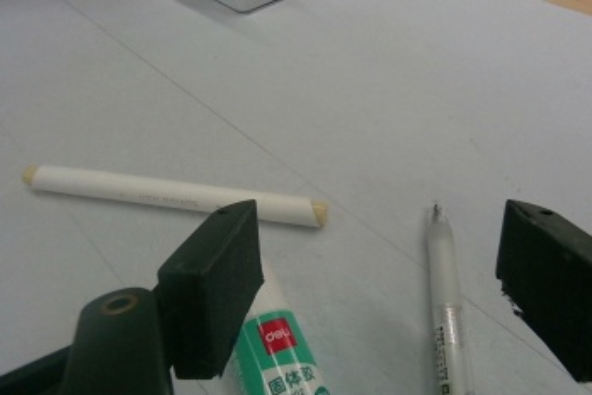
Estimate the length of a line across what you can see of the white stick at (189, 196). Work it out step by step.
Actual span ≈ 14.7 cm
Endpoints: (24, 174), (328, 215)
Apparent span = √((328 - 24)² + (215 - 174)²) = 307 px
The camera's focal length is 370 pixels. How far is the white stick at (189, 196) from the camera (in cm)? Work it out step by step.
Distance from the camera = focal length × actual span / apparent span = 370 × 14.7 / 307 = 17.7 cm
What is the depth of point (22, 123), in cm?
21.3
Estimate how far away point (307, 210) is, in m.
0.164
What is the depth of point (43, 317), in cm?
14.2
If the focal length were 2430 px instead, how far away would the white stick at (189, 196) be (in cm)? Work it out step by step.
Distance from the camera = focal length × actual span / apparent span = 2430 × 14.7 / 307 = 116.4 cm
